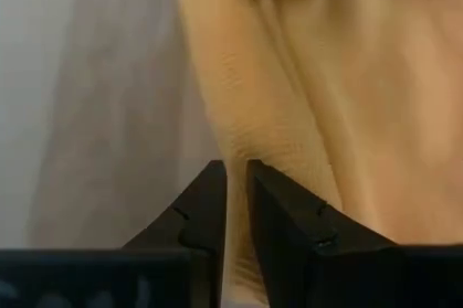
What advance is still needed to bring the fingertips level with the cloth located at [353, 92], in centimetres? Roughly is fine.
4 cm
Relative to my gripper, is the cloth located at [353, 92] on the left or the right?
Right
